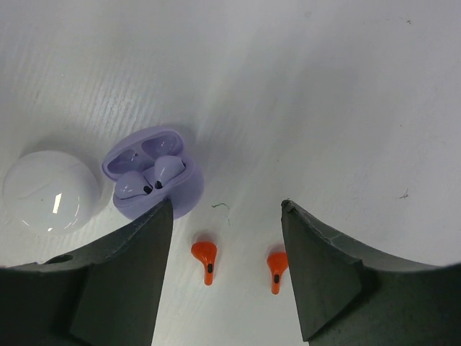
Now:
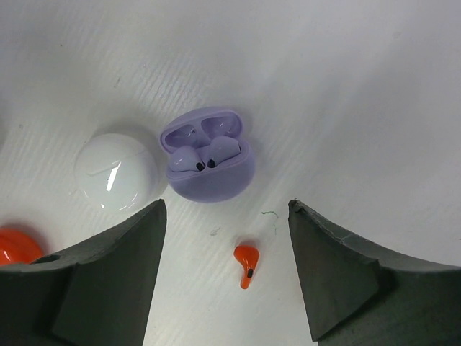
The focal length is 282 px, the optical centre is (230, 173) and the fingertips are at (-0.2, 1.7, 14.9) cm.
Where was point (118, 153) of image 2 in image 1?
[50, 171]
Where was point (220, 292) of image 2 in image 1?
[185, 293]
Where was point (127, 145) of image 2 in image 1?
[59, 161]
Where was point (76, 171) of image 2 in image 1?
[6, 197]
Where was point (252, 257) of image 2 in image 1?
[210, 252]
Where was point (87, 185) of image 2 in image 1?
[21, 210]
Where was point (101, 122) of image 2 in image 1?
[26, 140]
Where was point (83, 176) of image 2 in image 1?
[14, 201]
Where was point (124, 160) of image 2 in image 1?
[58, 176]
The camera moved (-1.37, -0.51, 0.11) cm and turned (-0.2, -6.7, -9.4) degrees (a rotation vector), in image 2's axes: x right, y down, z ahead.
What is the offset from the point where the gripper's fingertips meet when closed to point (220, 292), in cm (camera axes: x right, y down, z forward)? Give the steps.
In image 1: (185, 293)
Lens distortion: small
Without the rotation = (185, 293) rotated by (0.2, 6.7, 9.4) degrees = (200, 284)
Disparity in x = 200 - 220 = -20 px
Pixels from centre = 200 - 230 = -30 px
Depth = (focal length * move right - pixels from centre * move ahead) / disparity = (282 * (-1.37) - (-30) * 0.11) / (-20) = (-386.34 - (-3.3)) / (-20) = -383.04 / (-20) = 19.2 cm
Right of the camera = (x - centre x) * depth / focal length = (220 - 230) * 19.2 / 282 = -0.7 cm
Down from the camera = (y - centre y) * depth / focal length = (292 - 173) * 19.2 / 282 = 8.1 cm
Offset = (right, down, depth) - fingertips = (-0.7, 8.1, 19.2) - (-0.2, 1.7, 14.9) = (-0.5, 6.4, 4.3) cm
Between the fingers? no
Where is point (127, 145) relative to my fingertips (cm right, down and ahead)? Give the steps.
In image 1: (59, 161)
Lens distortion: small
Without the rotation = (59, 161) rotated by (0.2, 6.7, 9.4) degrees = (105, 137)
Disparity in x = 105 - 127 = -22 px
Pixels from centre = 105 - 230 = -125 px
Depth = (focal length * move right - pixels from centre * move ahead) / disparity = (282 * (-1.37) - (-125) * 0.11) / (-22) = (-386.34 - (-13.75)) / (-22) = -372.59 / (-22) = 16.9 cm
Right of the camera = (x - centre x) * depth / focal length = (127 - 230) * 16.9 / 282 = -6.2 cm
Down from the camera = (y - centre y) * depth / focal length = (145 - 173) * 16.9 / 282 = -1.7 cm
Offset = (right, down, depth) - fingertips = (-6.2, -1.7, 16.9) - (-0.2, 1.7, 14.9) = (-6.0, -3.4, 2.0) cm
Between the fingers? no
